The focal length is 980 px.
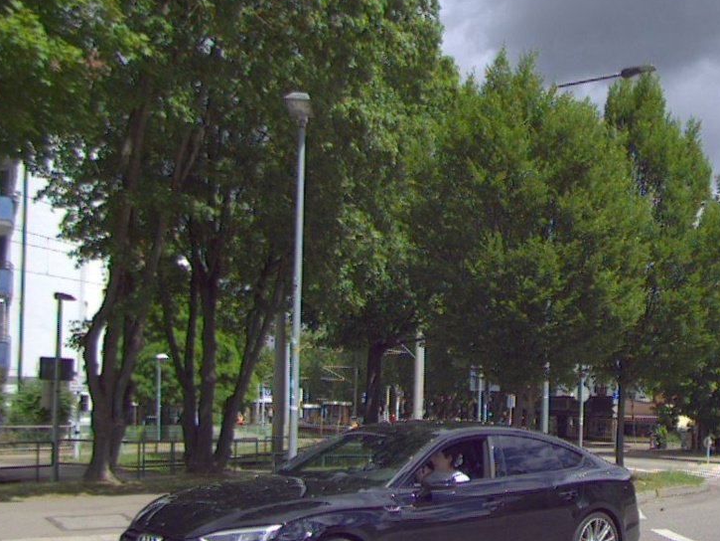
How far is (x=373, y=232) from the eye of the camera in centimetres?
1851

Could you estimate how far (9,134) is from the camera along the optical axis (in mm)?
12864

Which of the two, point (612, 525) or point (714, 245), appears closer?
point (612, 525)

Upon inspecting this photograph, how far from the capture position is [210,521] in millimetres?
6993

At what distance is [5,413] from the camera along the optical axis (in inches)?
1503

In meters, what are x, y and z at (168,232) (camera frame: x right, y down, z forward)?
(-3.70, -0.68, 20.30)

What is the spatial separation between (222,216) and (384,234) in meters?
3.25

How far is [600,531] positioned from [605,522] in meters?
0.09

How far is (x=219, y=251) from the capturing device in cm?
2391

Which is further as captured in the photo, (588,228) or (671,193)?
(671,193)

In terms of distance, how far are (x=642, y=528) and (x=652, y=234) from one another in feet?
41.5

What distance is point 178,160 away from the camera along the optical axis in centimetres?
1740

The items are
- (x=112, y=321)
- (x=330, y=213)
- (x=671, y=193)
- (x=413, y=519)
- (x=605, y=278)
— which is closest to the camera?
(x=413, y=519)

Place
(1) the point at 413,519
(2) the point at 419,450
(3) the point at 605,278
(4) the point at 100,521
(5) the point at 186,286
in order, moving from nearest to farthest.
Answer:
1. (1) the point at 413,519
2. (2) the point at 419,450
3. (4) the point at 100,521
4. (3) the point at 605,278
5. (5) the point at 186,286

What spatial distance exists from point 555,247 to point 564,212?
70 centimetres

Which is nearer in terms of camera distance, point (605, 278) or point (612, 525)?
point (612, 525)

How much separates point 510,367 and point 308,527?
10.5 meters

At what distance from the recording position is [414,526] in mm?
6906

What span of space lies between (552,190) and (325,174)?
15.0ft

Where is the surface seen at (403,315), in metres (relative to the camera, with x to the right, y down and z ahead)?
(1.51, 1.43, 32.16)

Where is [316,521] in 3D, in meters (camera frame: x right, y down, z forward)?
(-0.29, 1.62, 6.52)

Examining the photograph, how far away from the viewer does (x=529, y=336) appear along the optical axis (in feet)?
51.0

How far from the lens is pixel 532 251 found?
50.2 ft
